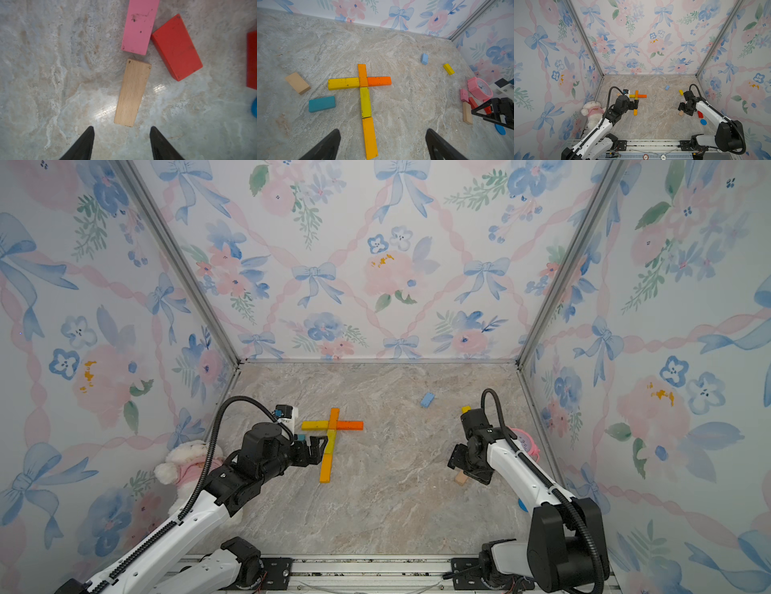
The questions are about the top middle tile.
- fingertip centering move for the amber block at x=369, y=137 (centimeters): 3.7 left and 14.4 down
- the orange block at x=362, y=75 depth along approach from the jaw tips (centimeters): 22.3
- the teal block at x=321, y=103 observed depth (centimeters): 23.8
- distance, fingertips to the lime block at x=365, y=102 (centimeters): 18.7
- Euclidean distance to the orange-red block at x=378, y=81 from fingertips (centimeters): 23.1
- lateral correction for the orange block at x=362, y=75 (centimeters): 7.2 left
